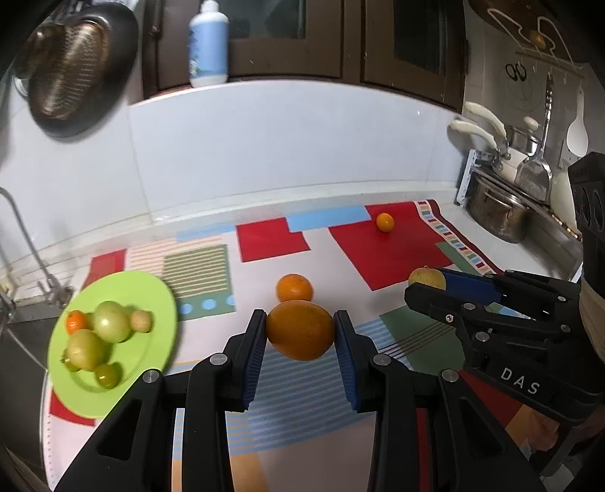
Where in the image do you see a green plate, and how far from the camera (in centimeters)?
(159,303), 24.1 centimeters

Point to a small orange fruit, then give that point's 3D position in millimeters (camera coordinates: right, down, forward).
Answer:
[385, 222], at (149, -60, 381)

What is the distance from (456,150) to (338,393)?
23.43 inches

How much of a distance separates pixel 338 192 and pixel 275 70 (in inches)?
10.22

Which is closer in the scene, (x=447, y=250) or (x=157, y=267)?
(x=157, y=267)

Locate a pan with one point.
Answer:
[81,68]

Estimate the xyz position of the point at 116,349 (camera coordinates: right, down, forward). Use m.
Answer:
(-0.214, 0.108, 0.192)

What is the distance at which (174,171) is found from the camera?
0.31 m

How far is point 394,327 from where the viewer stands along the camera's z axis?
243mm

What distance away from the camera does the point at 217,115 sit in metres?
0.28

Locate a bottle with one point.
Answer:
(208,44)

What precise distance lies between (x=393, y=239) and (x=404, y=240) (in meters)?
0.02

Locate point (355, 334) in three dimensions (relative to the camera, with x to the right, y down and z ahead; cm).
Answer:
(2.4, 3.3, 9.4)

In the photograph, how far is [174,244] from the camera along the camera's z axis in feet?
1.12

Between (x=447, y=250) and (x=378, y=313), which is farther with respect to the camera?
(x=447, y=250)

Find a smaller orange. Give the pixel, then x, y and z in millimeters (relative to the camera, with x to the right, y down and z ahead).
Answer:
(294, 288), at (-5, 33, 249)

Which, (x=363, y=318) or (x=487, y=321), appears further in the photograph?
(x=363, y=318)

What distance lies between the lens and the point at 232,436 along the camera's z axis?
14.9cm

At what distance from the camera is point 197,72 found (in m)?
0.23

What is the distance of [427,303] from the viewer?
12.7 cm

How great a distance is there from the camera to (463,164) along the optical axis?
1.575 feet

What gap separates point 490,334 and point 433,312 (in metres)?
0.05
